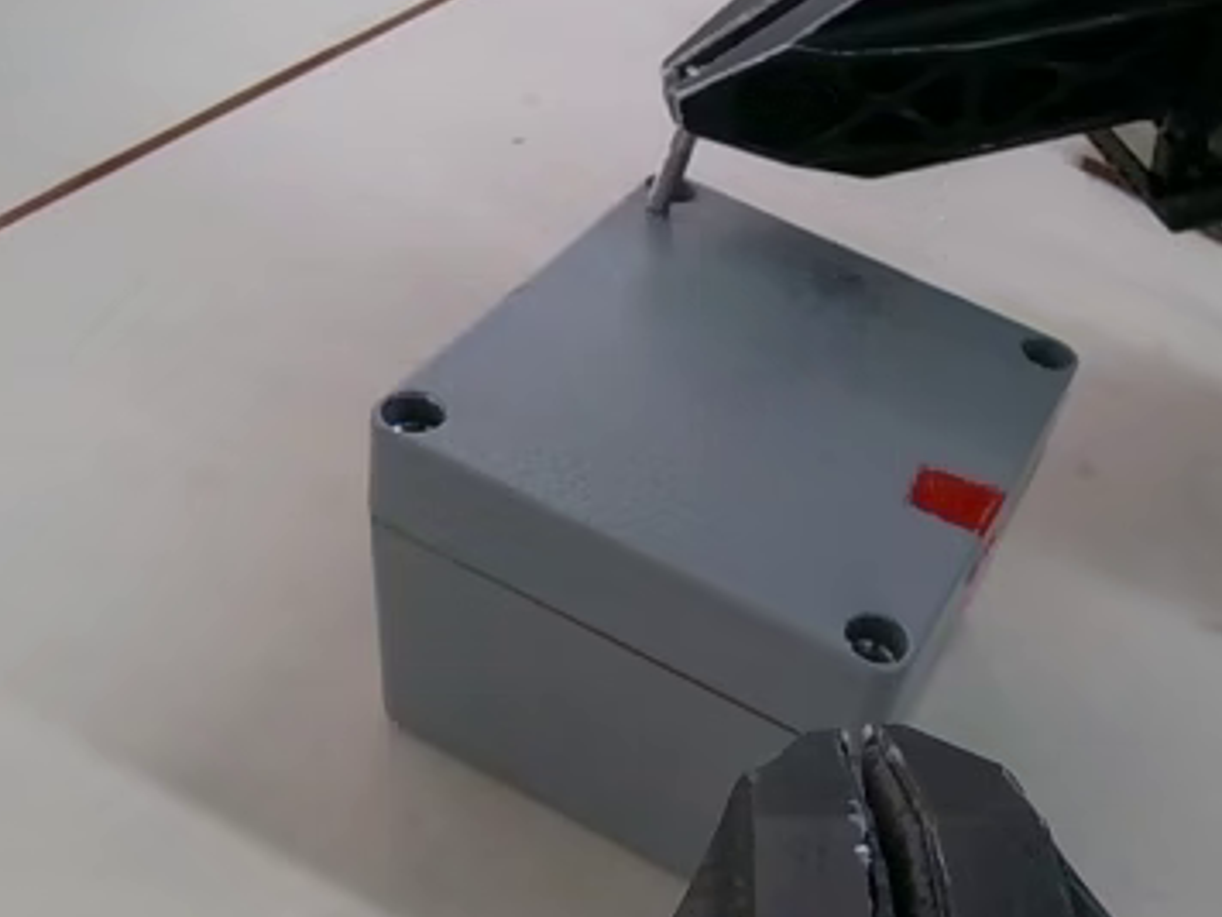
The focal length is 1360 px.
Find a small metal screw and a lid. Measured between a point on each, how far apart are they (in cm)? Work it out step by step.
Small metal screw: pixel (667, 170), depth ≈ 19.9 cm
Lid: pixel (729, 444), depth ≈ 17.2 cm
Difference across the image ≈ 4.6 cm
Depth difference = 19.9 - 17.2 = 2.7 cm
Total distance = √(difference across the image² + depth difference²) = √(4.6² + 2.7²) = 5.3 cm
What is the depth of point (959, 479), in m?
0.18
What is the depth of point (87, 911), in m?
0.18
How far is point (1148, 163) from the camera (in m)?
0.21
